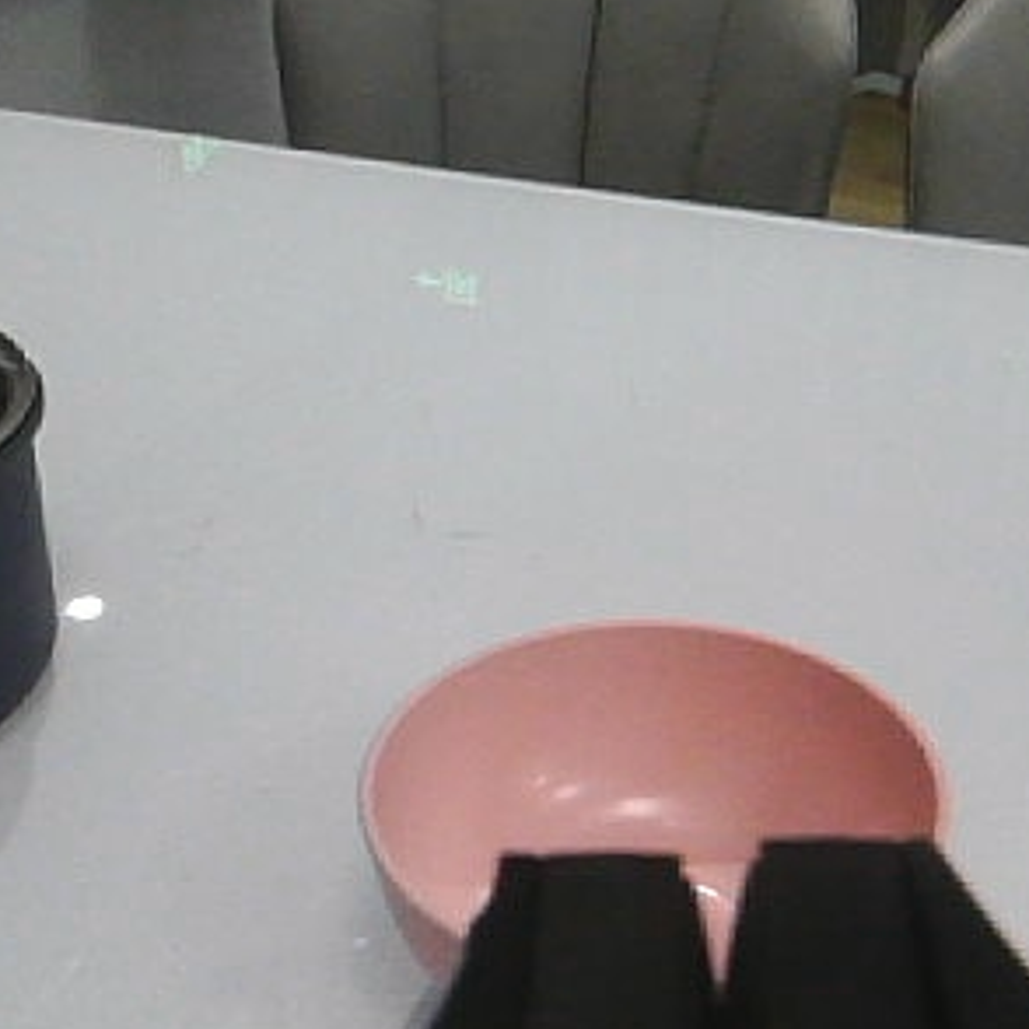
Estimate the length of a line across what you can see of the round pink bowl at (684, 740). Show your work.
Actual size ≈ 13.4 cm
Opposite edges: (361, 802), (942, 787)
Apparent size = √((942 - 361)² + (802 - 787)²) = 581 px
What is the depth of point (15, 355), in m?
0.509
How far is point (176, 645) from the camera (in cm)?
54.0
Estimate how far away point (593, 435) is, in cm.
68.8
